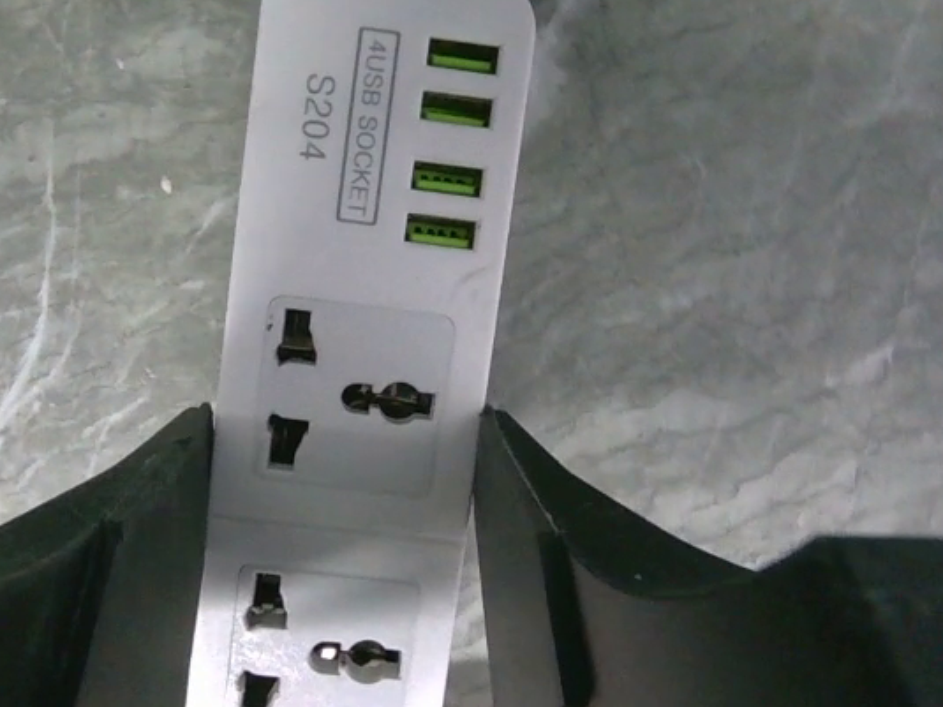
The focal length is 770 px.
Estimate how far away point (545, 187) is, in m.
0.171
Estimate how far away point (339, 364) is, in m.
0.138
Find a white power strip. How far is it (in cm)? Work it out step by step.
Pixel: (395, 106)
Opposite edges: (224, 348), (486, 383)
Size in pixels = sqrt((486 - 224)^2 + (383 - 348)^2) = 264 px
True size ≈ 4.8 cm
Depth = focal length * true size / size in pixels = 770 * 4.8 / 264 = 14.0 cm
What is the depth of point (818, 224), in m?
0.171
